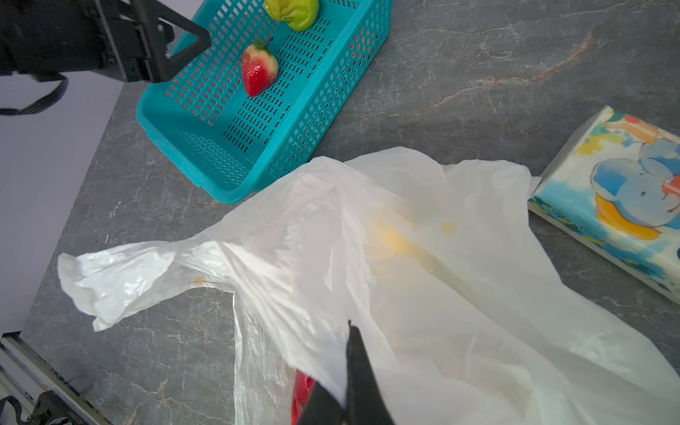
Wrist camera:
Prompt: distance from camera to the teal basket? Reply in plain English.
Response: The distance from the camera to the teal basket comes out to 417 mm.

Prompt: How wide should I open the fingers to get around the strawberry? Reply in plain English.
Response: The strawberry is roughly 57 mm across.

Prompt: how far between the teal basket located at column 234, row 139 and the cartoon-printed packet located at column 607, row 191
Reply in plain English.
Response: The straight-line distance between the teal basket located at column 234, row 139 and the cartoon-printed packet located at column 607, row 191 is 468 mm.

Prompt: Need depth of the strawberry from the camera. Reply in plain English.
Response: The distance from the camera to the strawberry is 372 mm.

